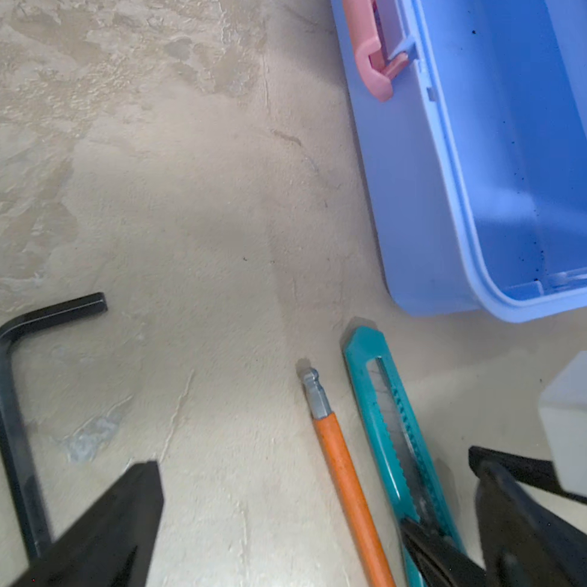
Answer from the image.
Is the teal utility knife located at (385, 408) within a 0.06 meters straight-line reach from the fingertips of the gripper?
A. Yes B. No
B.
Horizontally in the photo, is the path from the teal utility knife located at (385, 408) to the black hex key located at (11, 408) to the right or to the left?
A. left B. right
A.
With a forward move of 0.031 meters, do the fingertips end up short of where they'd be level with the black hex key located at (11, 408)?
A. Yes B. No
A.
